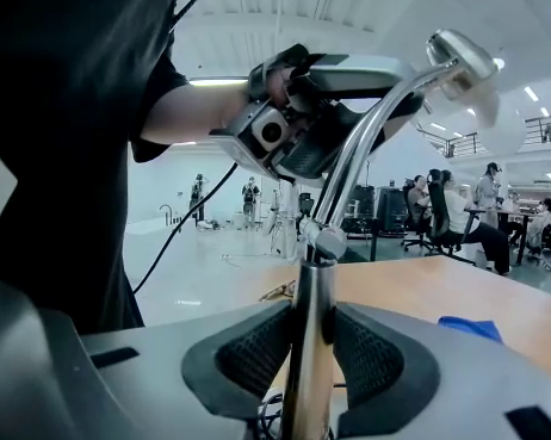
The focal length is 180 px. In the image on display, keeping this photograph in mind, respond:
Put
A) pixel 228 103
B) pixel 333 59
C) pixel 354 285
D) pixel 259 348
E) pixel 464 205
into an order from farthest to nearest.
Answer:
1. pixel 464 205
2. pixel 354 285
3. pixel 228 103
4. pixel 333 59
5. pixel 259 348

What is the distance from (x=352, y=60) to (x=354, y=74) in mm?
14

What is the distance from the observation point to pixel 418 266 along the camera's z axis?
23.75 inches

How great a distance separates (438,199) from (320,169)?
2.139 metres

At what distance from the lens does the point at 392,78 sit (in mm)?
78

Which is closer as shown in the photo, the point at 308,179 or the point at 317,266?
the point at 317,266

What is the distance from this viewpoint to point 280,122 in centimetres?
14.6

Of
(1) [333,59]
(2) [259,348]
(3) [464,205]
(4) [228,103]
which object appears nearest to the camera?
(2) [259,348]

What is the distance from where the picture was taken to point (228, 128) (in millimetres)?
157

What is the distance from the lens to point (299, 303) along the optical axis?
0.092m

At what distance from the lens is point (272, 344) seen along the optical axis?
82 mm

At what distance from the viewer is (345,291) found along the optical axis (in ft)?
1.588

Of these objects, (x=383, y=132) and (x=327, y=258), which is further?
(x=383, y=132)

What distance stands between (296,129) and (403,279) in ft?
2.051

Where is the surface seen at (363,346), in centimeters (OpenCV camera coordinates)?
(3.5, 5.6, 6.2)

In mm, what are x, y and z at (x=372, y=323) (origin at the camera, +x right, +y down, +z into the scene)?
(40, 45, 63)

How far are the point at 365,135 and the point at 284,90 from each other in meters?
0.111

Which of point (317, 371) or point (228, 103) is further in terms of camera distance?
point (228, 103)

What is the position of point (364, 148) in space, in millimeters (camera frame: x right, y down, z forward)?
(43, -36, 79)

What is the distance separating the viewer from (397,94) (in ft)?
0.245

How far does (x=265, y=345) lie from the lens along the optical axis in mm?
77

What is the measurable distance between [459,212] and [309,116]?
217.5cm

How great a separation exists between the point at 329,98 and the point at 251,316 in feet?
0.539
